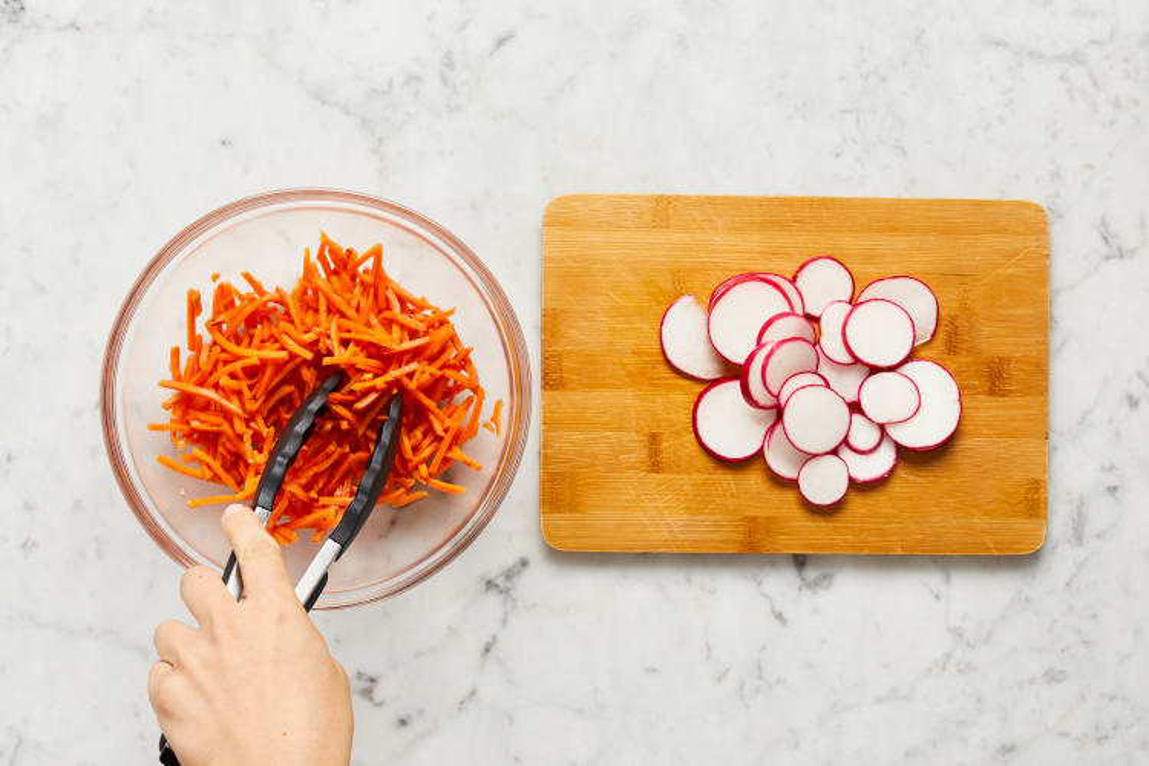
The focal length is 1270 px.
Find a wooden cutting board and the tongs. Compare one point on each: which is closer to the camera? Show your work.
Wooden cutting board: pixel (748, 507), depth ≈ 72.4 cm
Tongs: pixel (350, 517), depth ≈ 61.5 cm
Compare the depths: 61.5 < 72.4
Closer: tongs
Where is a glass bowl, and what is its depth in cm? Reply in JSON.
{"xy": [278, 262], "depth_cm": 68.7}
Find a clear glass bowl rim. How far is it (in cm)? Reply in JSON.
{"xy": [419, 222], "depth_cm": 68.8}
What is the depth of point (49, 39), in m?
0.724
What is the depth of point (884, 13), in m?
0.736
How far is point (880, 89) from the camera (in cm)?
73.5
